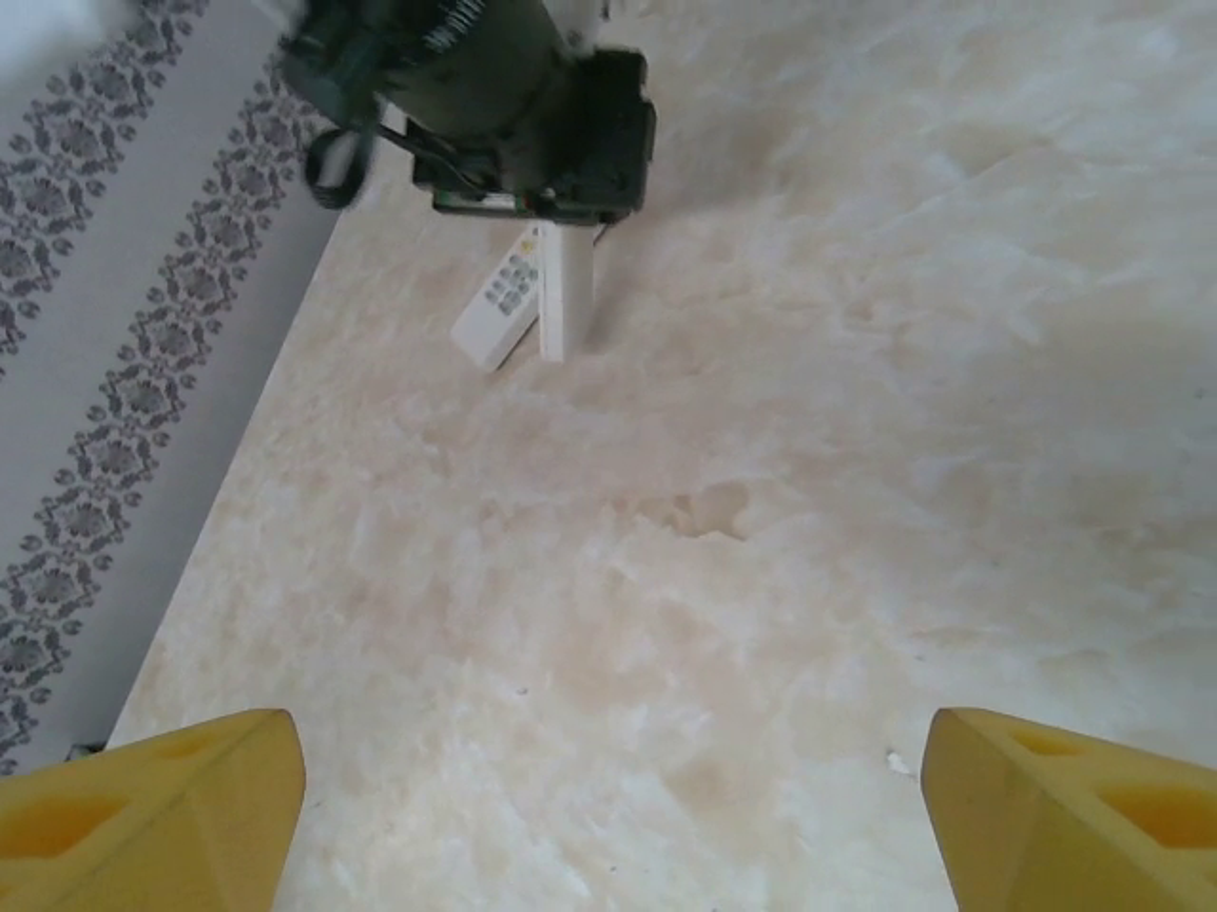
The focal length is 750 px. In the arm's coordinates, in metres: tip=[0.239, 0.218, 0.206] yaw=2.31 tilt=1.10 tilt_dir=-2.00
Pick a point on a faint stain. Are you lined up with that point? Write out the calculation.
Faint stain: at (714, 510)
Going straight down, the gripper lands at: (997, 825)
Gap right in the picture ≈ -0.088 m
Gap up in the picture ≈ 0.133 m
Picture right, in the arm's axes = (cos(yaw), sin(yaw)) = (cos(2.31), sin(2.31)) = (-0.674, 0.739)
Picture up, in the arm's axes = (-sin(yaw), cos(yaw)) = (-0.739, -0.674)
Move = gap right × picture right + gap up × picture up = -0.088 × (-0.674, 0.739) + 0.133 × (-0.739, -0.674) = (-0.039, -0.155) m
New position = tip + move = (0.239, 0.218) + (-0.039, -0.155) = (0.200, 0.063) m
Distance to move = √((-0.039)² + (-0.155)²) = 0.160 m
Lined up (within 0.02 m)? 0.160 ≥ 0.02, so no
